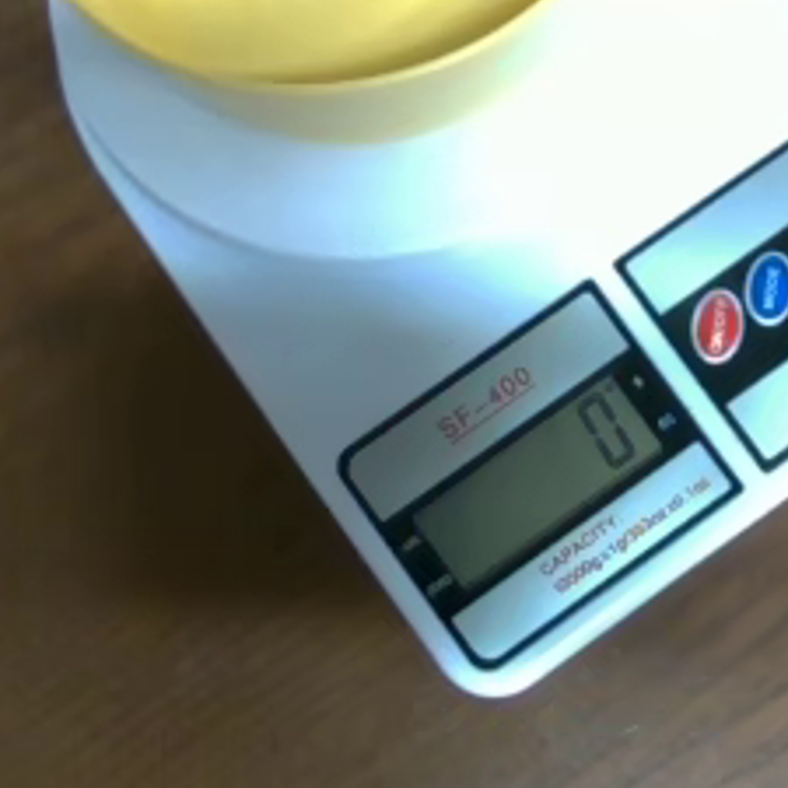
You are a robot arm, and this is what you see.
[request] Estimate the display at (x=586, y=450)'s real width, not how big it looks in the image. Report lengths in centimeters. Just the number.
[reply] 1.9
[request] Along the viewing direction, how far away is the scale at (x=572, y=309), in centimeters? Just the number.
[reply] 24.3
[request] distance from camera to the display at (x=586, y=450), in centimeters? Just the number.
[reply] 24.0
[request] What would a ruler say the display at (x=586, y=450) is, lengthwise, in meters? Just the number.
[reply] 0.051
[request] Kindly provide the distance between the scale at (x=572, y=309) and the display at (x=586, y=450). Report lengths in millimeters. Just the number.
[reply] 30
